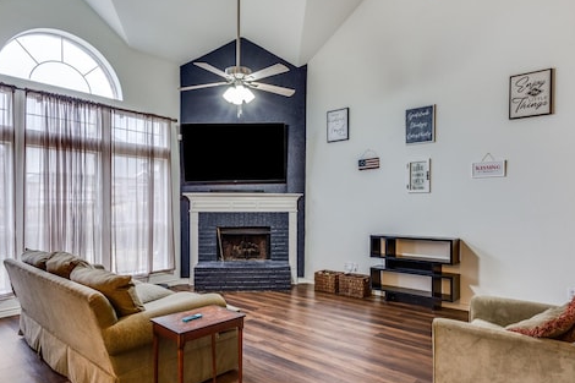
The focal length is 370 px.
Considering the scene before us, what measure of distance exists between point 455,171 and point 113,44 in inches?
198

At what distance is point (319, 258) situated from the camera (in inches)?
230

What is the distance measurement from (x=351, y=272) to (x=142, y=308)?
11.9 feet

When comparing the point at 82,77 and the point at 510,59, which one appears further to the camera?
the point at 82,77

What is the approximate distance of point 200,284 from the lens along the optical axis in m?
5.44

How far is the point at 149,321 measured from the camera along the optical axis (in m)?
2.29

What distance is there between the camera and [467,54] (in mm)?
4535

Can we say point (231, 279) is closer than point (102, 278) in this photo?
No

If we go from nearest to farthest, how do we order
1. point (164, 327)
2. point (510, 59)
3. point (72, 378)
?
1. point (164, 327)
2. point (72, 378)
3. point (510, 59)

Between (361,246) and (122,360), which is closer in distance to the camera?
(122,360)

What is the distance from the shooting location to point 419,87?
4.90 m

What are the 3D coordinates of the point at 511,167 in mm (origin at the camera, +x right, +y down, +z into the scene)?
(2550, -271, 4193)

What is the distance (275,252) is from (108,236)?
8.18 feet

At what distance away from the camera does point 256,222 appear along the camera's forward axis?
593 cm

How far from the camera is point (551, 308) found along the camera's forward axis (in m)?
2.38

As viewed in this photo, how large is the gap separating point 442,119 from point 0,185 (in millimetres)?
5323

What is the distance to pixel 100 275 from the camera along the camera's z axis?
2.37 metres

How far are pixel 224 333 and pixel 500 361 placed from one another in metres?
1.84

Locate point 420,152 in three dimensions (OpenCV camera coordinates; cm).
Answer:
(175, -51, 486)

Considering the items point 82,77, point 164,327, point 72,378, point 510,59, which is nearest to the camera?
point 164,327

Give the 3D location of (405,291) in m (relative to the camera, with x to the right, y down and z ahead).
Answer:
(1.54, 1.31, 4.72)

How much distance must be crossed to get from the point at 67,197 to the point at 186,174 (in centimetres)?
174

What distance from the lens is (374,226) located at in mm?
5252
